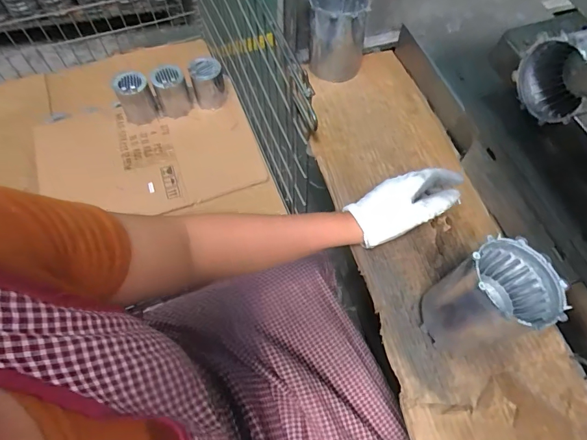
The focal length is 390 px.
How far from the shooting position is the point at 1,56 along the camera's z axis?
1402mm

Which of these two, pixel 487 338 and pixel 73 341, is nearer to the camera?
pixel 73 341

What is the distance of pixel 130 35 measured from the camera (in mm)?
1794

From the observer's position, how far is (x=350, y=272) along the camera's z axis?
1.153m

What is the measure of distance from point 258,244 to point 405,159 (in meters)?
0.281

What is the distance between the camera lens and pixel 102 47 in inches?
66.07

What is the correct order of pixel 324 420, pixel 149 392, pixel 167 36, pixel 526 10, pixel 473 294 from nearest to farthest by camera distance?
pixel 149 392 → pixel 473 294 → pixel 324 420 → pixel 526 10 → pixel 167 36

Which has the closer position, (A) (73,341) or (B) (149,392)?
(A) (73,341)

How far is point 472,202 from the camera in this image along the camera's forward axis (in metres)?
0.544

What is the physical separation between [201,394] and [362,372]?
393 millimetres

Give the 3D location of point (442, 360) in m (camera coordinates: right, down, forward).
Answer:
(0.172, 0.162, 0.448)

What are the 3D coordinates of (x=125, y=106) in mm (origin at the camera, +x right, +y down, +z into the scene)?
(-449, -305, 1040)

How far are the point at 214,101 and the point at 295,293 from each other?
2.177 ft

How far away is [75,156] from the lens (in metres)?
1.051

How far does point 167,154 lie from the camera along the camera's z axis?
3.440 ft

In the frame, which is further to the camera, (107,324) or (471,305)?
(471,305)

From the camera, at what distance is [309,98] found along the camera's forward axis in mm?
528

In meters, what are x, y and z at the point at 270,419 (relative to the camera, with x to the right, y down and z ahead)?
(-0.031, 0.272, 0.529)

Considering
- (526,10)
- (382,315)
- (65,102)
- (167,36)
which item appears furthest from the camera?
(167,36)

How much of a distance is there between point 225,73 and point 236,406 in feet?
3.379

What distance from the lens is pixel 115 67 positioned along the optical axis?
1384 mm

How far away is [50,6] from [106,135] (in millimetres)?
917

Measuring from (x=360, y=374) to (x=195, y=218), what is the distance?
0.400 m
